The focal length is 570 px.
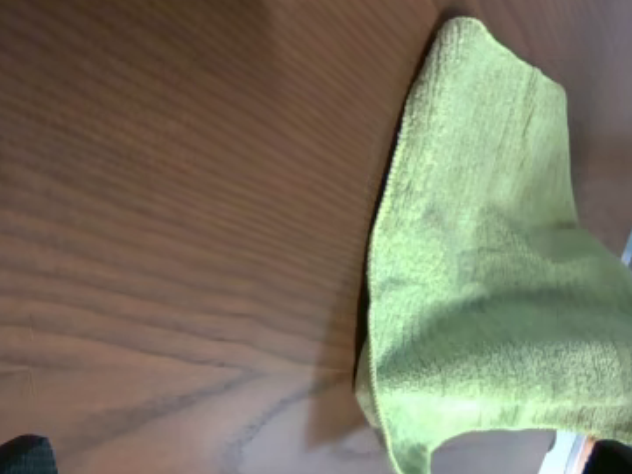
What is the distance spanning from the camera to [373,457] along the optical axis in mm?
376

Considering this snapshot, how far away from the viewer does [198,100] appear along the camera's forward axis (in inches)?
7.32

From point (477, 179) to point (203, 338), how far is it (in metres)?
0.21

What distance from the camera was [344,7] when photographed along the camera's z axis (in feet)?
0.75

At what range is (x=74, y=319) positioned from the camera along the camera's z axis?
6.78 inches

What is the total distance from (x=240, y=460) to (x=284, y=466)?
1.52 inches

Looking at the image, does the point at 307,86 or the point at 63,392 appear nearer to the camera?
the point at 63,392

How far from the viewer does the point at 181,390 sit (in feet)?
0.71

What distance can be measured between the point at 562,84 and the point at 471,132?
0.17m

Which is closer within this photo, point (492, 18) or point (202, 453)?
point (202, 453)

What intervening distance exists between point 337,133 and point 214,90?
0.07 m

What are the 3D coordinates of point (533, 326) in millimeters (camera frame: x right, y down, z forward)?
(137, 57, 357)

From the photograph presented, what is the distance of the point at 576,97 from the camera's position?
0.49 metres

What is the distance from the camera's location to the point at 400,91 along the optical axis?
275mm

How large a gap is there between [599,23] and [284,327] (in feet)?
1.32

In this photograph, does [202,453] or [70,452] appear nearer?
[70,452]

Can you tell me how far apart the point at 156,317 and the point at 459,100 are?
0.20m

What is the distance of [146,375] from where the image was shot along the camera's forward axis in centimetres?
20.0

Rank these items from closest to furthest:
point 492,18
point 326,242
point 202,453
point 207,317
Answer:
point 207,317 → point 202,453 → point 326,242 → point 492,18

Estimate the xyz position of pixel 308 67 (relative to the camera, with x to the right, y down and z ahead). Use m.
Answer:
(-0.003, -0.065, 0.221)

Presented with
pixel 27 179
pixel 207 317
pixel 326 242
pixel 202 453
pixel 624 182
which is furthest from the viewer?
pixel 624 182

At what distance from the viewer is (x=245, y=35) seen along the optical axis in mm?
194

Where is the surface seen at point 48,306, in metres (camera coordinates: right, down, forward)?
(-0.078, 0.020, 0.164)
